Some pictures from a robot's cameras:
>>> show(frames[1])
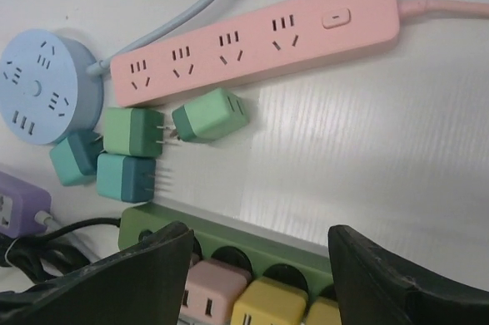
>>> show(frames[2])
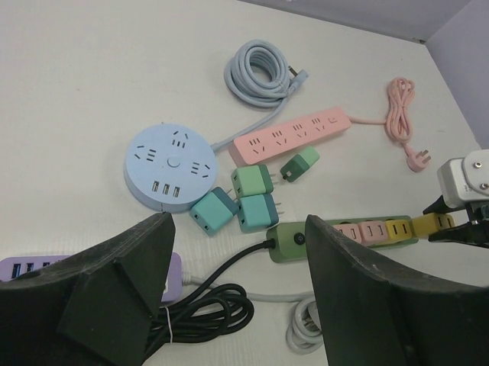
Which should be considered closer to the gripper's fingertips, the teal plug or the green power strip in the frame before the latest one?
The teal plug

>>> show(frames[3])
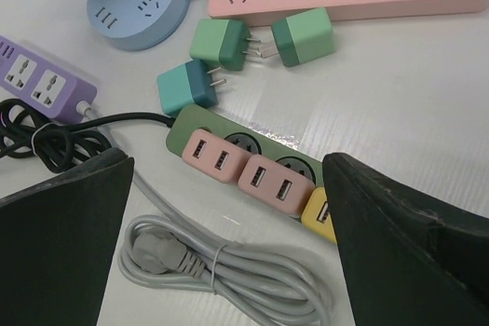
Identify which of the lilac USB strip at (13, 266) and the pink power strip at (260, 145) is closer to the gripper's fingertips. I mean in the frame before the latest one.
The lilac USB strip

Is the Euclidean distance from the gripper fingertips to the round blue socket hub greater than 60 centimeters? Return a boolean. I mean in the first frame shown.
False

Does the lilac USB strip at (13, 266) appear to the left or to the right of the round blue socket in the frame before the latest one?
Left

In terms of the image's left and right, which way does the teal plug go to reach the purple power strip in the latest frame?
Left

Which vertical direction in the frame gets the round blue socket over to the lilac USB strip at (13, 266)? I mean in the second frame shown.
Down

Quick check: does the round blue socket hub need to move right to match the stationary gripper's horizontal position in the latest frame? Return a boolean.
True

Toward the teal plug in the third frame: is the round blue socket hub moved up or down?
Down

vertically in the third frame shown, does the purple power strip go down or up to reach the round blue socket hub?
Up

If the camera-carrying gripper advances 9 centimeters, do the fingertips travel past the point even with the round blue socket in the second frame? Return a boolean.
False

